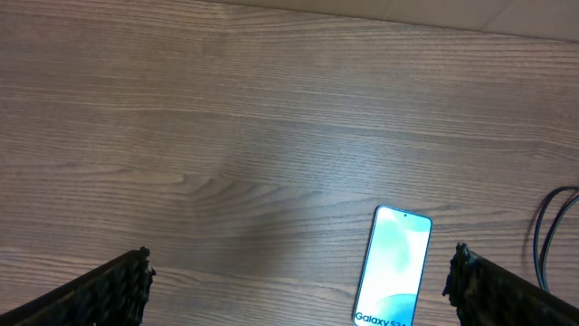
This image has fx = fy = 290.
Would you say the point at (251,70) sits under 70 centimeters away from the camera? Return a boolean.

True

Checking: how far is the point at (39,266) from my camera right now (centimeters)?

Around 38.2 centimeters.

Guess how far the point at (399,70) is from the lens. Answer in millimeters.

Around 418 millimeters.

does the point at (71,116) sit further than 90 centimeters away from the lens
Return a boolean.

False

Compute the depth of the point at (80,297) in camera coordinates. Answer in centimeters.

Around 6.4 centimeters.

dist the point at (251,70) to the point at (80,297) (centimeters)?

Around 38.6 centimeters.

